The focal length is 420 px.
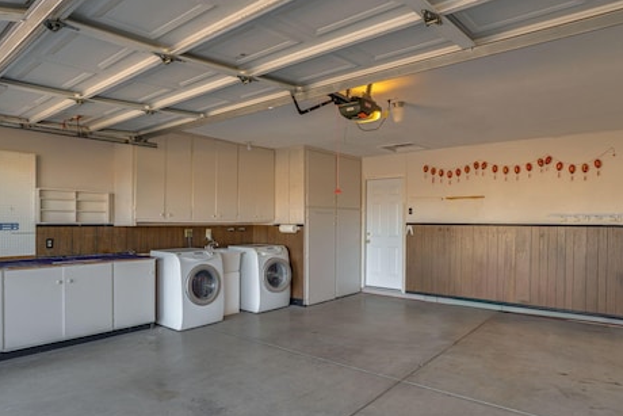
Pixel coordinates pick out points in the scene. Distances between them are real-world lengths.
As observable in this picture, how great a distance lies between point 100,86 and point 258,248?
3.21 metres

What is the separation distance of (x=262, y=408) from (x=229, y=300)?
2827 mm

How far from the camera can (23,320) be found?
3.81 m

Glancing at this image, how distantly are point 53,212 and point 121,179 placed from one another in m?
0.82

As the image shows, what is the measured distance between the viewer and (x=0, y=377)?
3.35 metres

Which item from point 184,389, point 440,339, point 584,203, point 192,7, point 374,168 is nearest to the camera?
point 192,7

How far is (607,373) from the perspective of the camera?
3550mm

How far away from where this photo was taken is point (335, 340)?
4.47m

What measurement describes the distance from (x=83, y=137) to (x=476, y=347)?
485cm

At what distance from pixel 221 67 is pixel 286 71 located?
47 cm

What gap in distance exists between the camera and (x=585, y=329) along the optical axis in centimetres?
495

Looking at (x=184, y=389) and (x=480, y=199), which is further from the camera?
(x=480, y=199)

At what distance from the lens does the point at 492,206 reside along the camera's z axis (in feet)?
20.1

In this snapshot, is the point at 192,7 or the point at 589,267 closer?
the point at 192,7

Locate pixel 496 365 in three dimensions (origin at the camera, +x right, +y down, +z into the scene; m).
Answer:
(1.67, 1.42, 3.74)

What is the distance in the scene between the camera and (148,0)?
2.06 m

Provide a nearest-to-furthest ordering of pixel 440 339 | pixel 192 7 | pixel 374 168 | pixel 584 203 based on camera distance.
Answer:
pixel 192 7, pixel 440 339, pixel 584 203, pixel 374 168

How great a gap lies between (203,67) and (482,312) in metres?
4.97

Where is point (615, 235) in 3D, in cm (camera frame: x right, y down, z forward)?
(377, 34, 519)

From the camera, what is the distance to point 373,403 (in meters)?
2.95

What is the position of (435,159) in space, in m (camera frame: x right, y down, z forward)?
(1.95, -0.76, 6.63)

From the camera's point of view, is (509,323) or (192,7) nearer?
(192,7)

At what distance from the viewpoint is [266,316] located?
18.2 ft
